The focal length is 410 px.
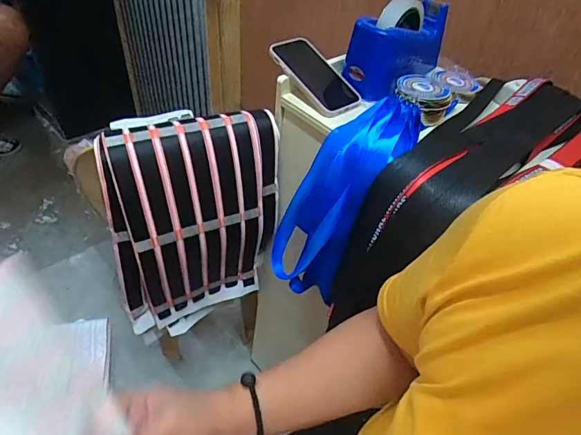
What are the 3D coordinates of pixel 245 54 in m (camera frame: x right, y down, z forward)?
(-0.135, -0.487, 1.229)

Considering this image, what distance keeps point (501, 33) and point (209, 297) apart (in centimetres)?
76.4

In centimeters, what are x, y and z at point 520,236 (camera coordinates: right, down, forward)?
(12.1, 1.0, 21.7)

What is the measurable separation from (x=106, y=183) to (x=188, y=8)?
651 mm

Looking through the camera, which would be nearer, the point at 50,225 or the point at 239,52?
the point at 239,52

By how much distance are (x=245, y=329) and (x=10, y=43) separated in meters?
1.175

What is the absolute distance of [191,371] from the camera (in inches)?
43.54

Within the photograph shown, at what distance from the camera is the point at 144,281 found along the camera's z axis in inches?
25.96

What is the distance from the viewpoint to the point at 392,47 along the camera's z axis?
0.675 meters

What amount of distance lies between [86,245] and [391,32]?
1.170 meters

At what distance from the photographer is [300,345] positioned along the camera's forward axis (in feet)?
3.110

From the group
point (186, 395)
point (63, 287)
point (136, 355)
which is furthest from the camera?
point (63, 287)

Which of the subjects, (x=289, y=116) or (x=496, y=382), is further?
(x=289, y=116)

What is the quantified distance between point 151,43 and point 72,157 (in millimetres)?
828

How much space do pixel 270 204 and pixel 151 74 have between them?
1.012 m

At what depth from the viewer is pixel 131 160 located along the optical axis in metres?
0.552

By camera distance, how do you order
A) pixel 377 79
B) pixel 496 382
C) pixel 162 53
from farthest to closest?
pixel 162 53
pixel 377 79
pixel 496 382

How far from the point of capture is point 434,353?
24.7 centimetres

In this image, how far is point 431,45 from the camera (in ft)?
2.443

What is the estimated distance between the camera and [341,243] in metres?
0.623

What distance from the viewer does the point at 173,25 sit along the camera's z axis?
1.135 meters

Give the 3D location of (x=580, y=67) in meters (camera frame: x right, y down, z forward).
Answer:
(0.520, -0.269, 0.739)

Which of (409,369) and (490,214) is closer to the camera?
(490,214)
